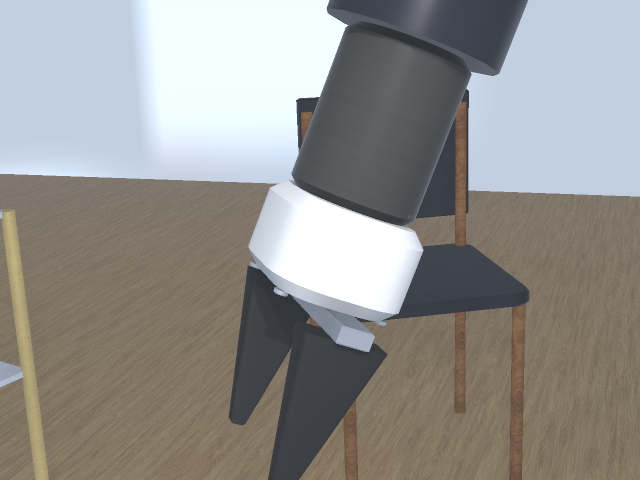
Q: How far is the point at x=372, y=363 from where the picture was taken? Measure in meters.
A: Depth: 0.30 m.
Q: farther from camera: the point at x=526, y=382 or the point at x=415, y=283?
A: It's the point at x=526, y=382.
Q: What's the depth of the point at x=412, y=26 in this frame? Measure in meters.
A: The camera is 0.29 m from the point at x=412, y=26.
